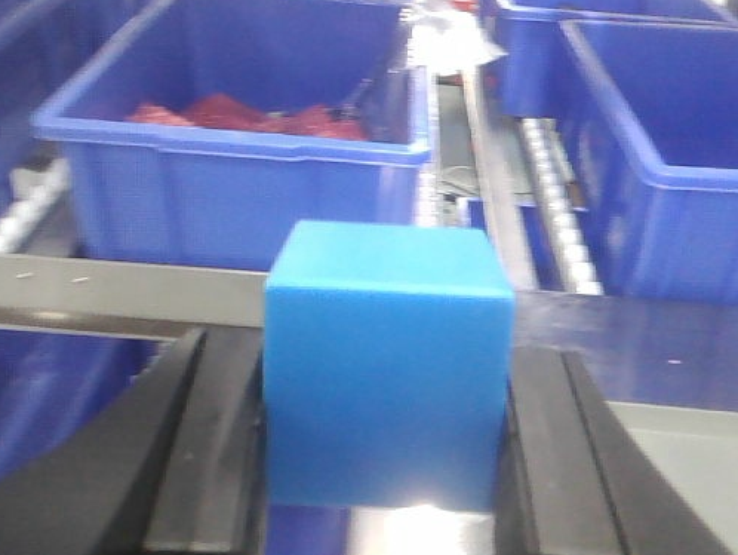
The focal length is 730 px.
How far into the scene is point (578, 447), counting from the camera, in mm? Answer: 94 millimetres
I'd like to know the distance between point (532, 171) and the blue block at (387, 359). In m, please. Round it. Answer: 0.96 metres
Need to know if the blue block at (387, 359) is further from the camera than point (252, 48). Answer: nope
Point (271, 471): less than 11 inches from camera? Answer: yep
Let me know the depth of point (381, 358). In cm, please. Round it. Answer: 10 centimetres
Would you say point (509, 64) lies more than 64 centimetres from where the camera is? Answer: yep
